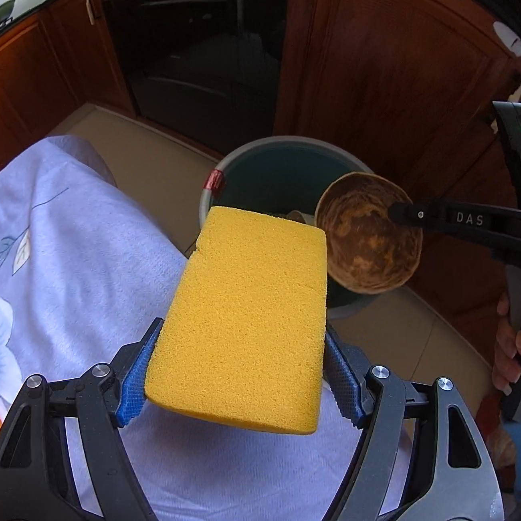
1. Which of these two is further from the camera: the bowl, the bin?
the bin
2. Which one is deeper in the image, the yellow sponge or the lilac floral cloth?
the lilac floral cloth
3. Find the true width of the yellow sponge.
70 mm
